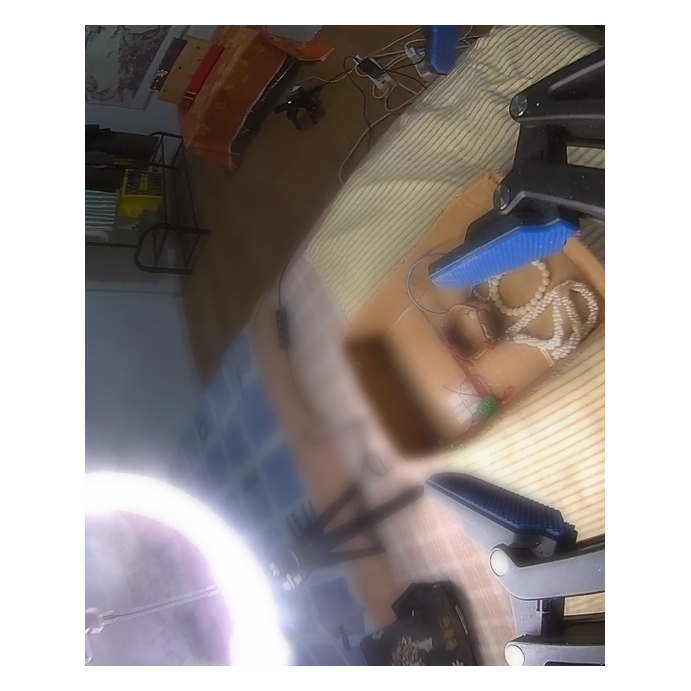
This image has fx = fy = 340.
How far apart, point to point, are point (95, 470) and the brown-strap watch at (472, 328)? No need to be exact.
about 64 inches
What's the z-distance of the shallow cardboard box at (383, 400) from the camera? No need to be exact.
about 15 inches
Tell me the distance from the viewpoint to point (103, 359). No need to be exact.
about 59 inches
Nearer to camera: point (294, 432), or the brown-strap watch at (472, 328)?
the brown-strap watch at (472, 328)
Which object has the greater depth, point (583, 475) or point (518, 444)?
point (518, 444)
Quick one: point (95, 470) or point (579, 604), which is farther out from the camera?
point (95, 470)
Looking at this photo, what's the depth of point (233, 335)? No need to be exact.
about 59 inches
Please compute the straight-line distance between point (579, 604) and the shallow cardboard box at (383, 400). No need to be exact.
about 13 inches
